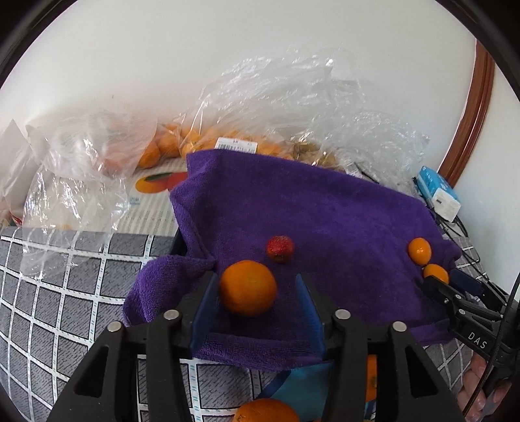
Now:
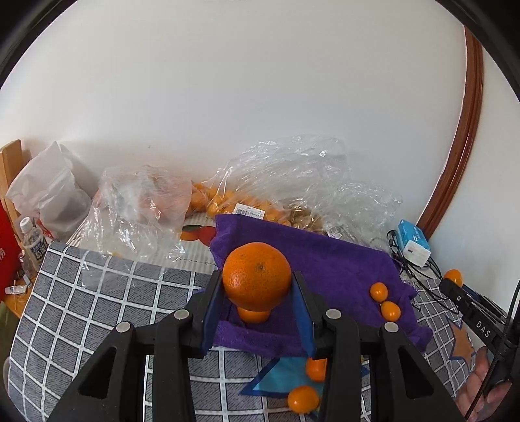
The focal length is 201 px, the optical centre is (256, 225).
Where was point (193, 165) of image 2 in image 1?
[164, 104]
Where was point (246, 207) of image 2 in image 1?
[231, 141]
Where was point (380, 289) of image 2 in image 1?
[422, 247]
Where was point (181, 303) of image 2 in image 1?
[130, 286]
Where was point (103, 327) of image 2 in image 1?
[44, 328]
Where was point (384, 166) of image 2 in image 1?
[403, 99]
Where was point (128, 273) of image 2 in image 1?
[68, 249]
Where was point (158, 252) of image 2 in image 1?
[104, 211]
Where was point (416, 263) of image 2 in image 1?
[446, 217]
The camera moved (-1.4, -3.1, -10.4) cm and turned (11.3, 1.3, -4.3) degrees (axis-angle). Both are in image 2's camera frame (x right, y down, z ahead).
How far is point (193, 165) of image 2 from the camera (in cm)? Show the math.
In image 1: (164, 104)
Lens distortion: too large to triangulate
Depth ≈ 40.7 cm
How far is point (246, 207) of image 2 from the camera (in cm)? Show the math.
In image 1: (231, 141)
Lens distortion: too large to triangulate
Depth ≈ 36.9 cm
